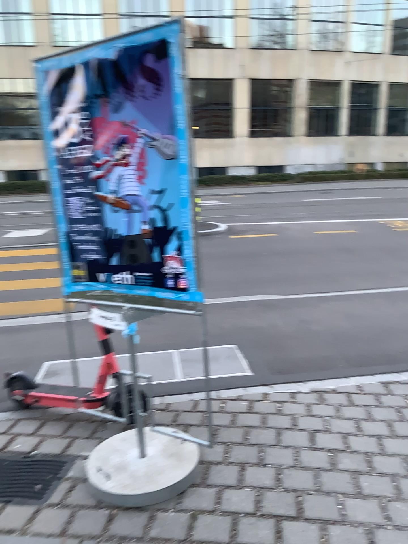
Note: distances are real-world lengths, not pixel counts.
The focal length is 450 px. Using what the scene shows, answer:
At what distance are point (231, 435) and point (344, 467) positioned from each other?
0.69 meters

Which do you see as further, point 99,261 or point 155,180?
point 99,261

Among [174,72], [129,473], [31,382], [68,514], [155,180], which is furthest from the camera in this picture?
[31,382]

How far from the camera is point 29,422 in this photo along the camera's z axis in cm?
310

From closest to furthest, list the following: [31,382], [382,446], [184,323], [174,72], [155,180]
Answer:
[174,72] < [155,180] < [382,446] < [31,382] < [184,323]

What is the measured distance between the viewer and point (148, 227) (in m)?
2.15

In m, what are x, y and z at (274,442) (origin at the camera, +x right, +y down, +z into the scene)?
(0.43, 1.06, 2.70)

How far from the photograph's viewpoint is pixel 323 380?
11.7 feet

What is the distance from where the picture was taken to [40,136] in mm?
2439

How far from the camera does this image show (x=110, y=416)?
3053 mm

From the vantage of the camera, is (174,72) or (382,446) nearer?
(174,72)

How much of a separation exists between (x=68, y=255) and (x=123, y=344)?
2.14 m

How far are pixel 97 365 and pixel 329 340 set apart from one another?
2189 millimetres

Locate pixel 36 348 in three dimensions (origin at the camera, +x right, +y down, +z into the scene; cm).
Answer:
(-153, 76, 414)

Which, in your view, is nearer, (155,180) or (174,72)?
(174,72)

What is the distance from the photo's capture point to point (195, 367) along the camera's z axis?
390cm

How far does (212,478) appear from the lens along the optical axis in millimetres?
2389

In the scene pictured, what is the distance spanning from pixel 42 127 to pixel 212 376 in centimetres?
228

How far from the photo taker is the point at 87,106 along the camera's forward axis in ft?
7.23

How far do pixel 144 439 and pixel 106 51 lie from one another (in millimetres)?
2127

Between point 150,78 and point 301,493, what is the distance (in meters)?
2.11

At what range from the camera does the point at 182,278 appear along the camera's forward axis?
2143mm

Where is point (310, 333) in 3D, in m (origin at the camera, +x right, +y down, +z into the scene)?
(1.08, 0.68, 4.54)
